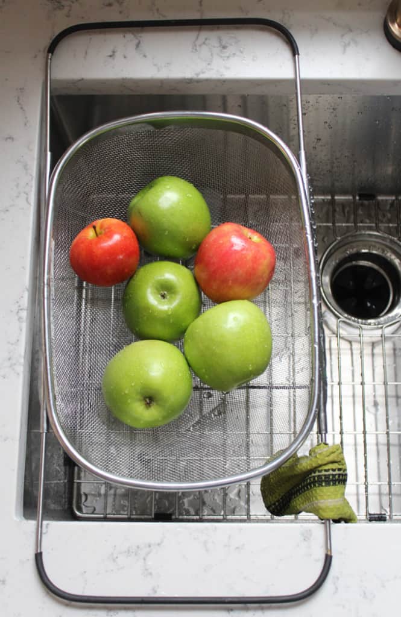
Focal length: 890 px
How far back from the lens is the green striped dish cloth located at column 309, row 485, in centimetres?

82.4 centimetres

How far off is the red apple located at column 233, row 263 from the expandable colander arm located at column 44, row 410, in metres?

0.223 metres

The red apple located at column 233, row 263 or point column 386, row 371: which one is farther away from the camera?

point column 386, row 371

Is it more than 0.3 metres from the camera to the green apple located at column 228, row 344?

yes

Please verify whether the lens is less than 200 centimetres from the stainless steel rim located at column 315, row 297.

yes

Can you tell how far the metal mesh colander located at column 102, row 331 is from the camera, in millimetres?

891 millimetres

